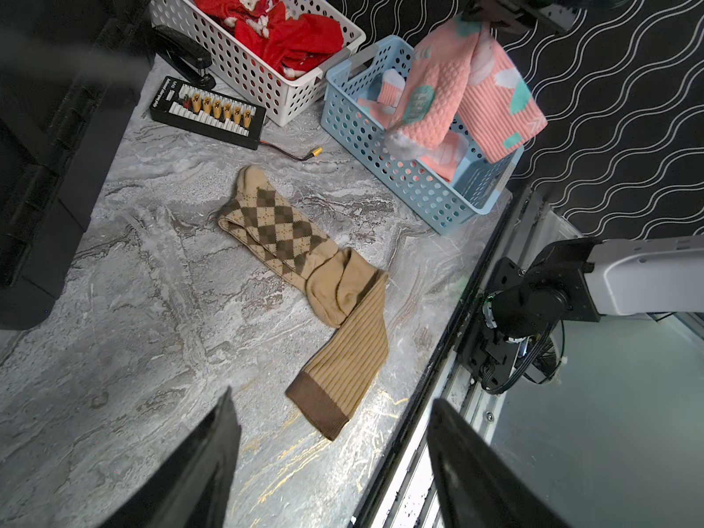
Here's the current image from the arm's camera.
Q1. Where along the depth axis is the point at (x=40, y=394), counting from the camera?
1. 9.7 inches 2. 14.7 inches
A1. 1

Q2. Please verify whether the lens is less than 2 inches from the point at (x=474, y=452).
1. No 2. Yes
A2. 1

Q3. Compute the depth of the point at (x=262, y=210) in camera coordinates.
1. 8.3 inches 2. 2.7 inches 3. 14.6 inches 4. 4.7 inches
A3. 3

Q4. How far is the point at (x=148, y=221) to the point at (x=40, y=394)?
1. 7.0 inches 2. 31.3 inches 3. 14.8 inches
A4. 1

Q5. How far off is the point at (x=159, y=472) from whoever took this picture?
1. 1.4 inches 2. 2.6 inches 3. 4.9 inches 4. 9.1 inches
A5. 2

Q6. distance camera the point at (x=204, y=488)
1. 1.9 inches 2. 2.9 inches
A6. 2

